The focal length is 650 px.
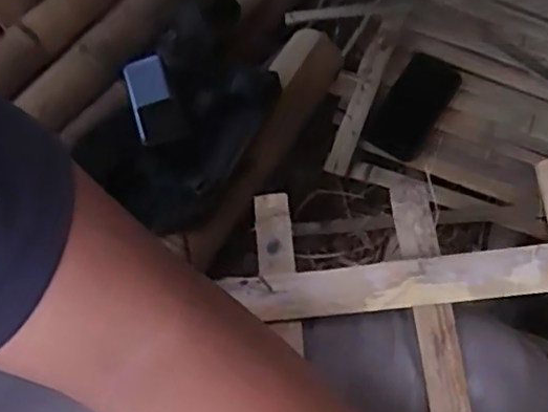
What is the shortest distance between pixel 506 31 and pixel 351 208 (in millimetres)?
356

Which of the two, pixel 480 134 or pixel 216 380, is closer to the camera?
pixel 216 380

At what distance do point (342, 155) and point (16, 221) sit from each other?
713mm

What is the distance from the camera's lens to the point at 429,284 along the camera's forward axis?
1.052 feet

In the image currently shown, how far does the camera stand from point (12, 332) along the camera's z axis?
24.3 cm

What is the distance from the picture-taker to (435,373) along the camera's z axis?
30.6 cm

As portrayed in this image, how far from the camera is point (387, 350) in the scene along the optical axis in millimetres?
324

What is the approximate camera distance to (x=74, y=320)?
0.812 feet

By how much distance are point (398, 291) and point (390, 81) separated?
26.73 inches

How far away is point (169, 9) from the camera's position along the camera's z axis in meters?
0.905

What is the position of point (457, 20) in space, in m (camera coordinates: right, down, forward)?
(0.275, -0.274, 0.977)

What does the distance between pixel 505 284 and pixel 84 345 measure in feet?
0.638

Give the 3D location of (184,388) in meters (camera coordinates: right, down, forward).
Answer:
(-0.034, 0.071, 0.252)

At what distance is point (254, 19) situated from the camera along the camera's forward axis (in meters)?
1.077

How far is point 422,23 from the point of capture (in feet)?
3.196

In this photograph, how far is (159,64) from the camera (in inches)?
32.89

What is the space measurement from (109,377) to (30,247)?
6.4 cm

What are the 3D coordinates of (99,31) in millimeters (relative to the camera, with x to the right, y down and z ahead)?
(-219, -219, 912)

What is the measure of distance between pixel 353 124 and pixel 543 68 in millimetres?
297
